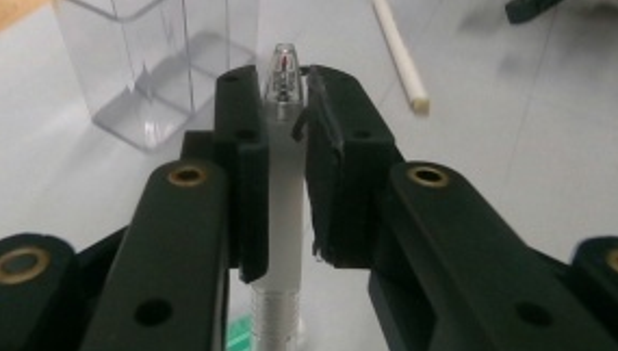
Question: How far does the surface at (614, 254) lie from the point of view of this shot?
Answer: 71 mm

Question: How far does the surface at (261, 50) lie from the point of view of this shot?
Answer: 368 mm

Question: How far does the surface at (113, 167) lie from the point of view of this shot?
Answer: 282 mm

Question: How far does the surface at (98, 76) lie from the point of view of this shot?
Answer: 259 mm

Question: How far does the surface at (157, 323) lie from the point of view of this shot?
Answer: 56 mm

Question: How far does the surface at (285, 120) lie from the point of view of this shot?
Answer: 101 mm

